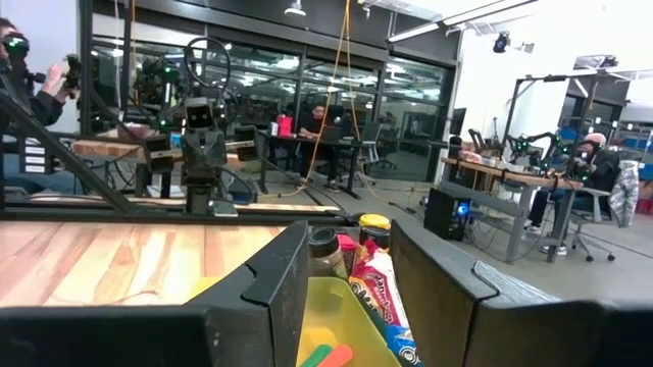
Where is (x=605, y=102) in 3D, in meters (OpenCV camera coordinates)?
(3.739, -1.083, 4.394)

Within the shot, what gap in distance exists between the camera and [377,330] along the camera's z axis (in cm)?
33.0

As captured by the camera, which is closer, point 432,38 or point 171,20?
point 171,20

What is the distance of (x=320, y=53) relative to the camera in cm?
471.0

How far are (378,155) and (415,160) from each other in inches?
28.53

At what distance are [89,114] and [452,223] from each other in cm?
318.5

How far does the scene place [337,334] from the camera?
16.52 inches

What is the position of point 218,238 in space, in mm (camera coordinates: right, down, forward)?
(-213, 109, 674)

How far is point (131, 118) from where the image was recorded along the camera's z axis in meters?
2.31

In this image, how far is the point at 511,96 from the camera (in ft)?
12.26

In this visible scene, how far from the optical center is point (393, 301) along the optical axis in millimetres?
349

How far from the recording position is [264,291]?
63mm

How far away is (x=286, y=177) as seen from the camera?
4713 mm

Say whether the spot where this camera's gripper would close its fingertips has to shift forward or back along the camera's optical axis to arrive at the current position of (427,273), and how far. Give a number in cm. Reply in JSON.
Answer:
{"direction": "back", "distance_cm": 3.1}

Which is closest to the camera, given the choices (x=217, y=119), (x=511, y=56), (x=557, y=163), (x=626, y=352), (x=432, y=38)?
(x=626, y=352)

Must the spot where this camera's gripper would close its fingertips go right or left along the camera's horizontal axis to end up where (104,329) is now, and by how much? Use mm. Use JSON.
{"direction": "left", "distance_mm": 33}

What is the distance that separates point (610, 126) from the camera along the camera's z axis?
4337 millimetres

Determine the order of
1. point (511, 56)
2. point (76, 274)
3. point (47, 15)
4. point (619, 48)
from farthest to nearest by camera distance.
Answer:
point (511, 56) → point (619, 48) → point (47, 15) → point (76, 274)

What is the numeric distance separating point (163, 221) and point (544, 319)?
0.76m

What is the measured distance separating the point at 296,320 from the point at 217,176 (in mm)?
689

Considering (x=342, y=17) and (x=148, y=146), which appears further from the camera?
(x=342, y=17)

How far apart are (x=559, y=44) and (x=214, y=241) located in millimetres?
4901

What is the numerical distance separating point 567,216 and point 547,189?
0.41 metres

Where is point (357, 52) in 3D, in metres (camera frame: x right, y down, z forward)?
(0.476, -1.899, 4.819)

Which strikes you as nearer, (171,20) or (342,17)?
(171,20)

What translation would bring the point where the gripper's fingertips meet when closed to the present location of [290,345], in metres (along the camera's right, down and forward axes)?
(-0.018, 0.019, -0.032)

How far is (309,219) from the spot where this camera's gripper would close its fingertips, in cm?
72.4
